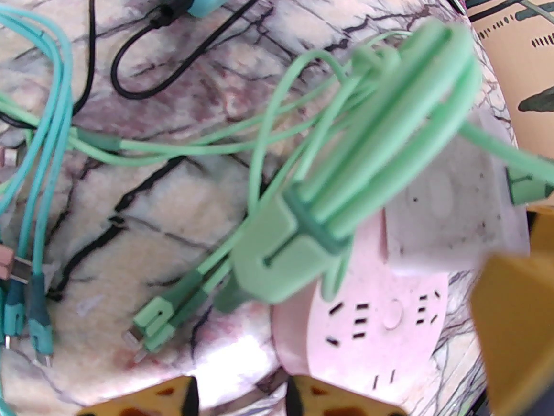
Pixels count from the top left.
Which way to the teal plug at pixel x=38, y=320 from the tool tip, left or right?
left

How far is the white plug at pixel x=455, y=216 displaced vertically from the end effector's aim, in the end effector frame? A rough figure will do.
up by 4 cm

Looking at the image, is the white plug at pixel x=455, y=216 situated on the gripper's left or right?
right

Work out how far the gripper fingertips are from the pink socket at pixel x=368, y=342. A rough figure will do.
7 cm

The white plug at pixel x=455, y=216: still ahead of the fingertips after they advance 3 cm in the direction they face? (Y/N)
N

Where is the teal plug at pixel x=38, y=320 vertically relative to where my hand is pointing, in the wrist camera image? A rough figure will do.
up by 1 cm

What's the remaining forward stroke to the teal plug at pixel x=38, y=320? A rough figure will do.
1 cm

